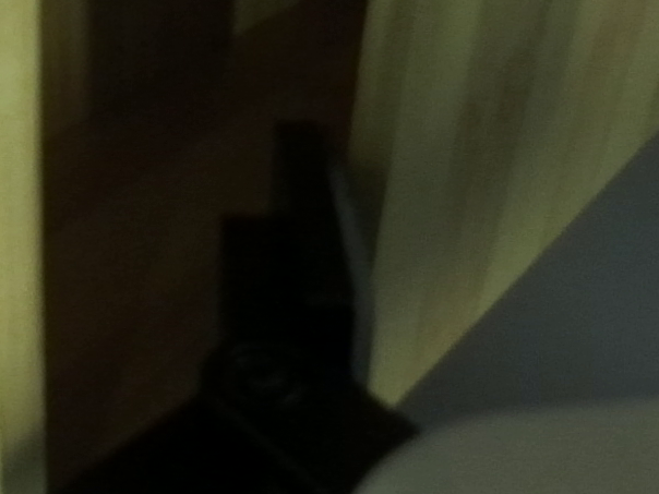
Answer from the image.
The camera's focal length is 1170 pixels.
**For the log: distance between the surface at x=607, y=333 and the surface at x=573, y=306, in cm? Leave out the unit.**
1.6

**How much distance separates the camera from the surface at x=575, y=421, in cm? Leave out the unit.**
8.4

**Depth estimate for the surface at x=607, y=333, please. Answer in cm. Leave out the unit.**
47.6

**Estimate the camera's range to the surface at x=619, y=393. Answer in cm. Leave out the unit.**
49.0

**Need depth of the surface at x=553, y=489 from the camera. Answer in cm. Leave out the unit.**
8.0

